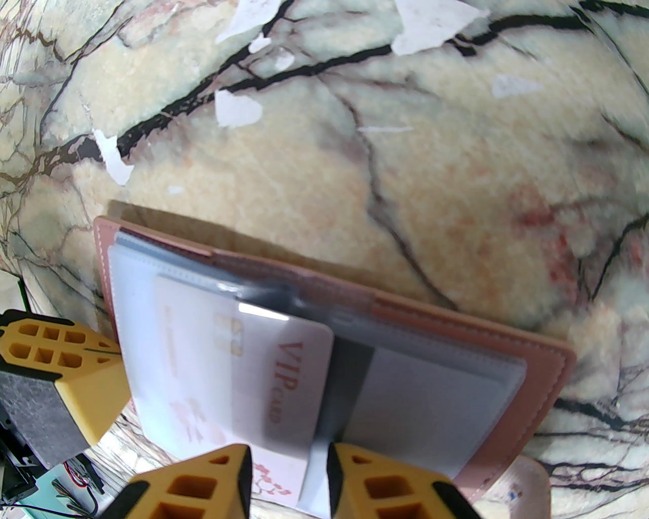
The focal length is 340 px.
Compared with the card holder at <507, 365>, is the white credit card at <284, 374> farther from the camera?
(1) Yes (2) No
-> (1)
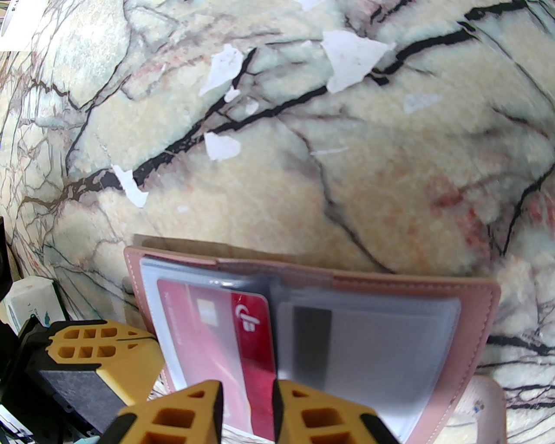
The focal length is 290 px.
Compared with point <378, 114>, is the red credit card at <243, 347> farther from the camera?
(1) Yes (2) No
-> (1)
